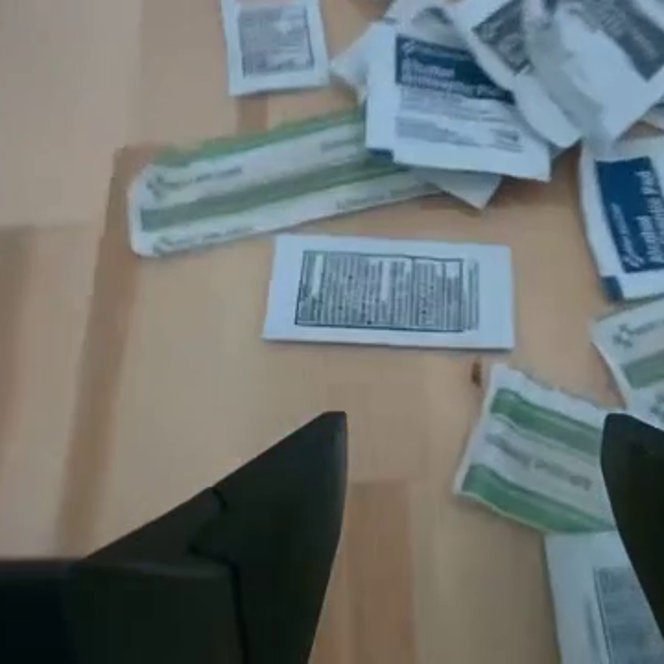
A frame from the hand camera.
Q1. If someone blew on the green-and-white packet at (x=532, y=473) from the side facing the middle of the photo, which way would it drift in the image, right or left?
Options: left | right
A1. right

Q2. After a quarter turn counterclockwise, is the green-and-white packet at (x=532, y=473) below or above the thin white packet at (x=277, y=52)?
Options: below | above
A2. above

